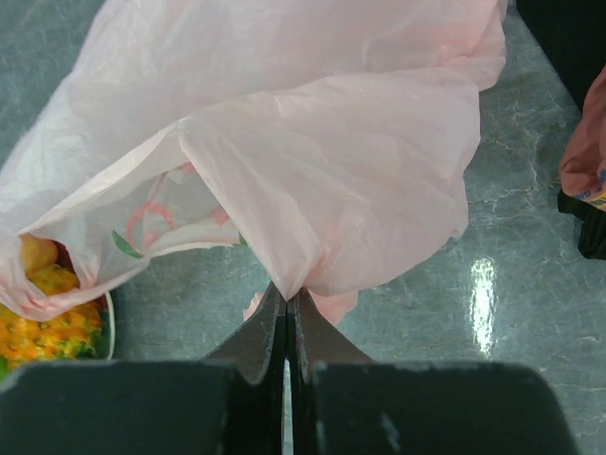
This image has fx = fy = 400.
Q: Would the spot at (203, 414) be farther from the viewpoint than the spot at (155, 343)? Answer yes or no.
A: No
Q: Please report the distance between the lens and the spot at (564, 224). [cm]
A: Somewhere near 31.8 cm.
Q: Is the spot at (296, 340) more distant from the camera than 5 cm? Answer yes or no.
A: Yes
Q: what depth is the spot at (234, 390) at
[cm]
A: 3.7 cm from the camera.
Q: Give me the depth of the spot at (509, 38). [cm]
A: Maybe 32.4 cm.
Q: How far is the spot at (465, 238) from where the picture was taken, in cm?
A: 34.2 cm or so.
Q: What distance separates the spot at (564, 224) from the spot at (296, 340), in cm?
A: That's roughly 31.4 cm.
